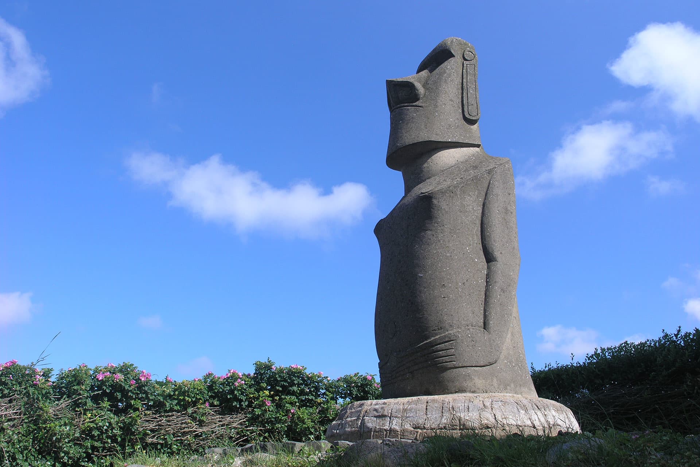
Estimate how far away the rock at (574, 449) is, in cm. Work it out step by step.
Endpoints: (546, 459), (603, 440)
Actual size ≈ 36.8 cm
Size in the image = √((603 - 546)² + (459 - 440)²) = 60 px
Focal length ≈ 590 px
Depth = focal length · actual size / size in the image = 590 · 36.8 / 60 = 361.9 cm
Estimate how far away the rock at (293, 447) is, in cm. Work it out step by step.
Endpoints: (279, 444), (304, 444)
Actual size ≈ 27.2 cm
Size in the image = 304 - 279 = 25 px
Depth = focal length · actual size / size in the image = 590 · 27.2 / 25 = 641.9 cm
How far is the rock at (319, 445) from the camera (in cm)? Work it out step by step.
Endpoints: (304, 446), (331, 445)
Actual size ≈ 28.8 cm
Size in the image = √((331 - 304)² + (446 - 445)²) = 27 px
Depth = focal length · actual size / size in the image = 590 · 28.8 / 27 = 629.3 cm
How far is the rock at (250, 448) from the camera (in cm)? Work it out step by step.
Endpoints: (238, 450), (259, 447)
Actual size ≈ 26.1 cm
Size in the image = √((259 - 238)² + (450 - 447)²) = 21 px
Depth = focal length · actual size / size in the image = 590 · 26.1 / 21 = 733.3 cm
